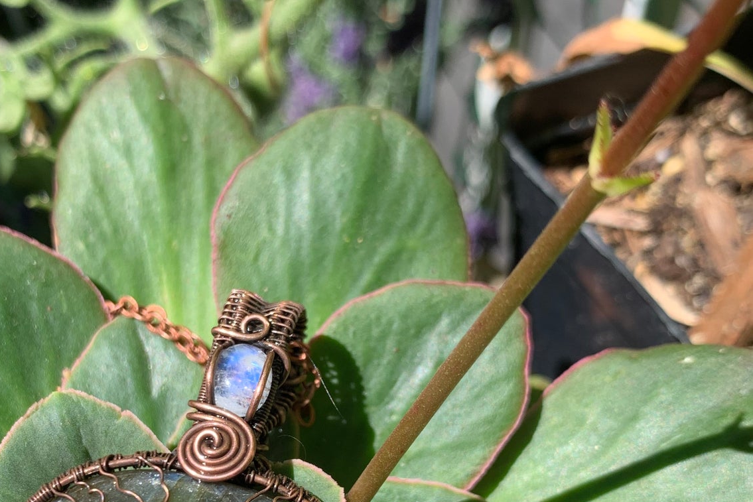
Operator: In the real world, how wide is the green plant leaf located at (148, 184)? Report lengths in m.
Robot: 0.025 m
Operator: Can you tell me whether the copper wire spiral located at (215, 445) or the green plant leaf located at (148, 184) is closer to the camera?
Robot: The copper wire spiral
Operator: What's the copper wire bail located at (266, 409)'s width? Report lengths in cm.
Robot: 1.4 cm
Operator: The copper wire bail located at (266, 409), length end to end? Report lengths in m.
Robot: 0.024 m
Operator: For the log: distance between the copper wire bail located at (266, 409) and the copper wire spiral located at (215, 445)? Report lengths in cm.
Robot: 0.9 cm
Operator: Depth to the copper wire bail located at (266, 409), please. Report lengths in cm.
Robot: 16.6 cm
